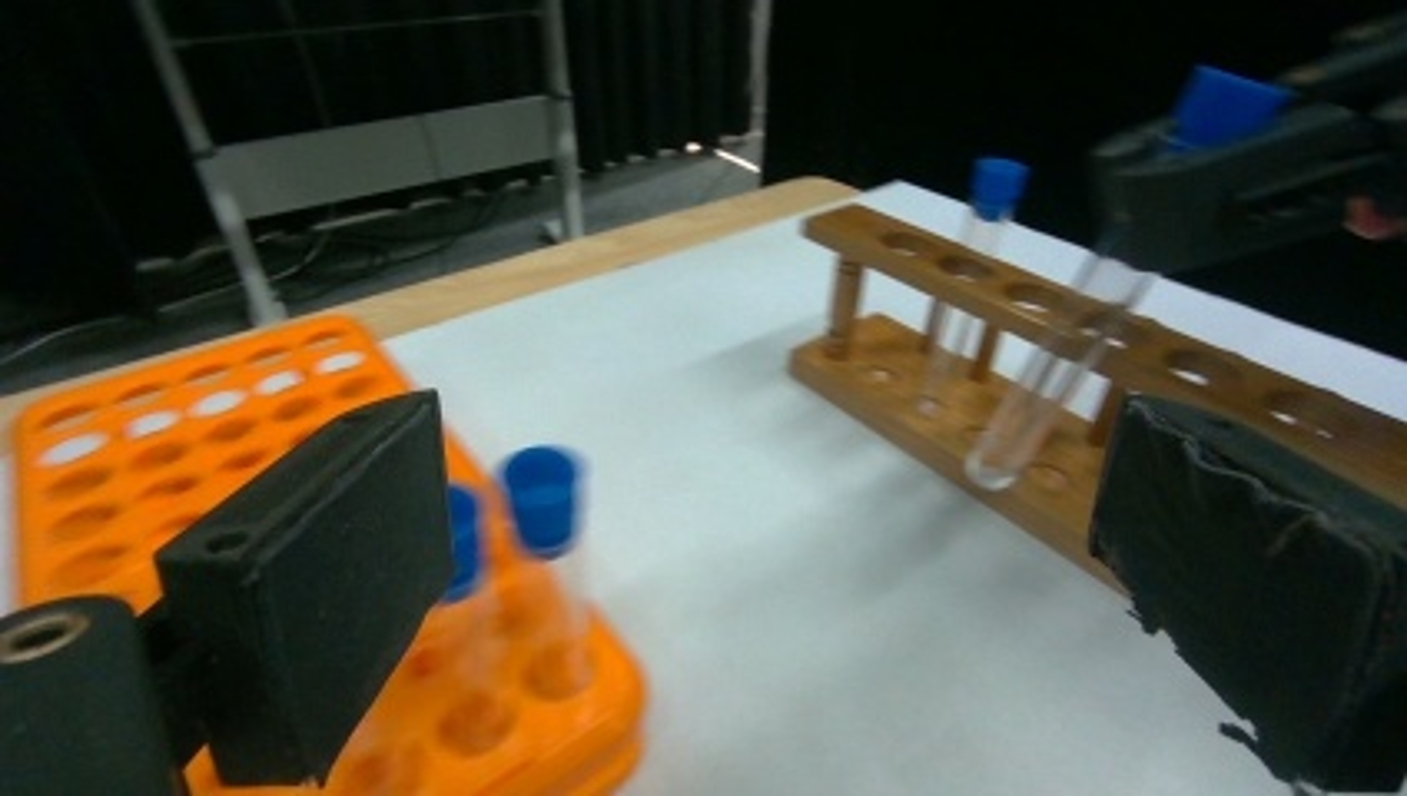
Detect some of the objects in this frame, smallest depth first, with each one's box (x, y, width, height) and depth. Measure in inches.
wooden test tube rack: [790, 206, 617, 384]; 13.8 in
metal frame stand: [133, 0, 451, 325]; 56.8 in

